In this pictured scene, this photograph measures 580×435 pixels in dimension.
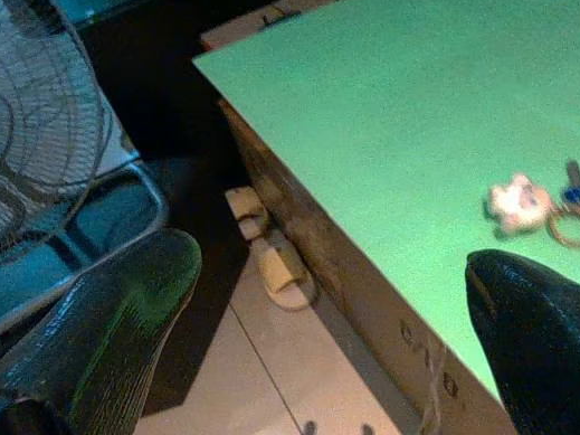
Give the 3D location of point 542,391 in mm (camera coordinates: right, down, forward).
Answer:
(40, 28, 73)

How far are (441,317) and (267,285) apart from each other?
2.281ft

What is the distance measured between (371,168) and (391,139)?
38 mm

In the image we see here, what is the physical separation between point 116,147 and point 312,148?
62.3 centimetres

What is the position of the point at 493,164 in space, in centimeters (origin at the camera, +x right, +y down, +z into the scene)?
(14.7, -3.8, 33.1)

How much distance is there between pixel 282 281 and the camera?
91.5 centimetres

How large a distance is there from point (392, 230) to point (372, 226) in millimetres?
14

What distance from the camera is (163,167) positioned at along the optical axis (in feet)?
2.682

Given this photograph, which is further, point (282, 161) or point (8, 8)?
point (8, 8)

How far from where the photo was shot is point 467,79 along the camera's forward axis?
1.352 ft

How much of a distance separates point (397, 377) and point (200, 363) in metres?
0.370

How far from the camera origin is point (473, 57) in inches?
17.13

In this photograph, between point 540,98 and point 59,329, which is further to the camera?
point 540,98

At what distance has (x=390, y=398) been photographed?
2.539 feet

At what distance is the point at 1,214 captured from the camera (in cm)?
66.7

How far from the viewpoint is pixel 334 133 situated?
0.391 m

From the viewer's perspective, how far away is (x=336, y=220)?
0.322m

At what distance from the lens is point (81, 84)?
0.589 m

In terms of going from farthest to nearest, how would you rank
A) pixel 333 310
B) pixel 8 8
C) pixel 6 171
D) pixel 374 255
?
pixel 333 310 > pixel 6 171 > pixel 8 8 > pixel 374 255

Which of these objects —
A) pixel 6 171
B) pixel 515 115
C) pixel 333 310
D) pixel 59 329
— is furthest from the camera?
pixel 333 310

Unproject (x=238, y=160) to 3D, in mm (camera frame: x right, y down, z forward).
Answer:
(-117, -129, 1052)

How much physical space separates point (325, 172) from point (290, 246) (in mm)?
599

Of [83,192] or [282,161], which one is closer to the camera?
[282,161]
